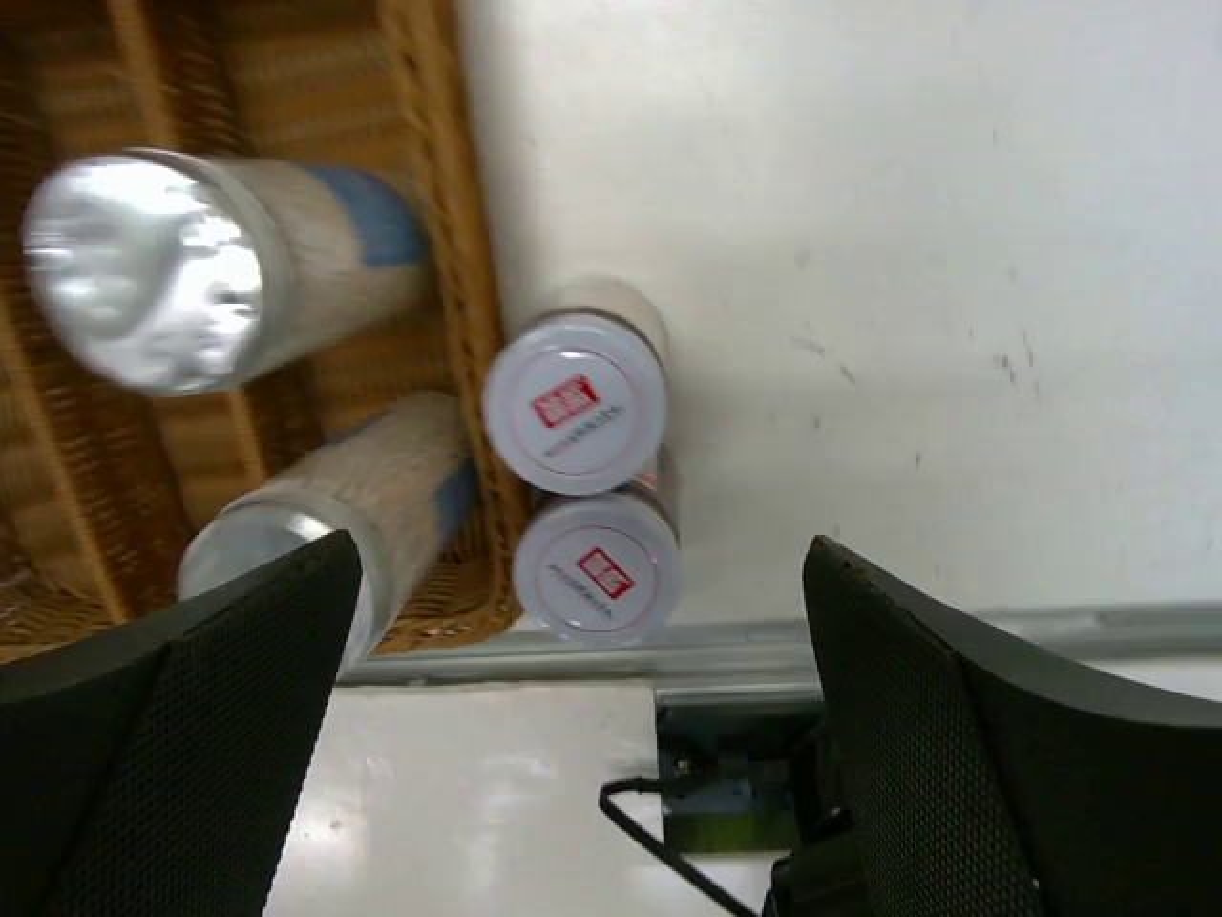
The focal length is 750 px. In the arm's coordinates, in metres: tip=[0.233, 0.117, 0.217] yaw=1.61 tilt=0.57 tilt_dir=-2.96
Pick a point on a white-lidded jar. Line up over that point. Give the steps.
White-lidded jar: pixel (575, 392)
Spot straight below the gripper: (621, 416)
Gap right in the picture ≈ -0.016 m
Gap up in the picture ≈ 0.008 m
Picture right, in the arm's axes = (cos(yaw), sin(yaw)) = (cos(1.61), sin(1.61)) = (-0.039, 0.999)
Picture up, in the arm's axes = (-sin(yaw), cos(yaw)) = (-0.999, -0.039)
Move = gap right * picture right + gap up * picture up = -0.016 * (-0.039, 0.999) + 0.008 * (-0.999, -0.039) = (-0.007, -0.016) m
New position = tip + move = (0.233, 0.117) + (-0.007, -0.016) = (0.226, 0.101) m
Length of the move = sqrt((-0.007)^2 + (-0.016)^2) = 0.017 m
Lined up before moving (within 0.02 m)? 0.017 < 0.02, so yes
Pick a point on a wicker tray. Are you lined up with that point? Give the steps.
Wicker tray: pixel (111, 476)
Spot straight below the gripper: (621, 416)
Gap right in the picture ≈ -0.234 m
Gap up in the picture ≈ -0.049 m
Picture right, in the arm's axes = (cos(yaw), sin(yaw)) = (cos(1.61), sin(1.61)) = (-0.039, 0.999)
Picture up, in the arm's axes = (-sin(yaw), cos(yaw)) = (-0.999, -0.039)
Move = gap right * picture right + gap up * picture up = -0.234 * (-0.039, 0.999) + (-0.049) * (-0.999, -0.039) = (0.058, -0.232) m
New position = tip + move = (0.233, 0.117) + (0.058, -0.232) = (0.291, -0.115) m
Length of the move = sqrt(0.058^2 + (-0.232)^2) = 0.239 m
Lined up (within 0.02 m)? 0.239 >= 0.02, so no
